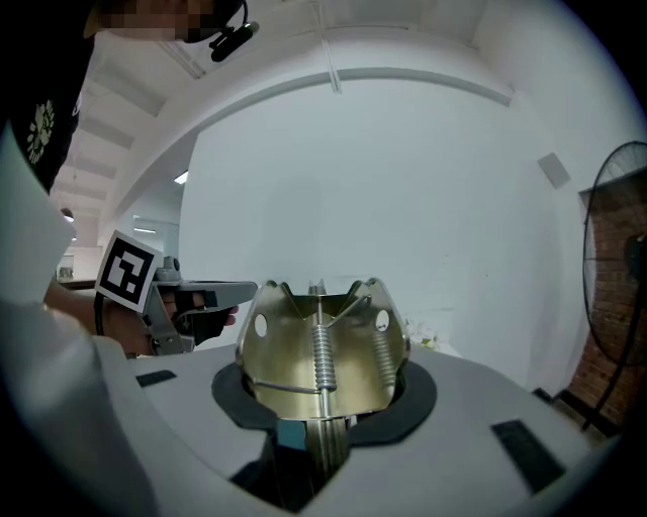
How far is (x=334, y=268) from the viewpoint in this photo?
0.54m

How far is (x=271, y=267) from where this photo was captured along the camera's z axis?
58.8 centimetres

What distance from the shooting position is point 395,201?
1.647ft

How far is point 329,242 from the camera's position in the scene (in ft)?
1.79

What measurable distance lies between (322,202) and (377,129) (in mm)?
413

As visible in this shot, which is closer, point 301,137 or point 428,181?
point 428,181

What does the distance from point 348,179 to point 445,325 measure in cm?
66.0

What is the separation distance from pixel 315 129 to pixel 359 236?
538mm

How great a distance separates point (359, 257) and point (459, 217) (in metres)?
0.42

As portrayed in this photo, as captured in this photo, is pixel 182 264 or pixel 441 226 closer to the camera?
pixel 441 226

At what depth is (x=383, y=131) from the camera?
0.52 meters

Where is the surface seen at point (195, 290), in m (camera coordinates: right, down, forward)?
(-0.139, 0.036, 0.133)

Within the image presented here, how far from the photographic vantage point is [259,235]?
23.84 inches

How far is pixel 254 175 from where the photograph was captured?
627 mm

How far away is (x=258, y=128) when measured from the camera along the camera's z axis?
644 mm

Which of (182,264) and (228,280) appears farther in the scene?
(182,264)

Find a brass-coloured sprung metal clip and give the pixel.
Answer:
(325, 347)

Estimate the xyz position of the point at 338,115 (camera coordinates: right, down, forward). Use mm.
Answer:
(63, -661, 558)
